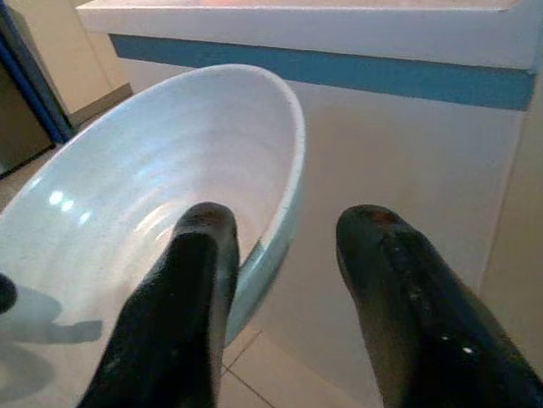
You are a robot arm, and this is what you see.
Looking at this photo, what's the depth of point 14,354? 162 mm
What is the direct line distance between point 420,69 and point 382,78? 33 mm
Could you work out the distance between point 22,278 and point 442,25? 275 mm
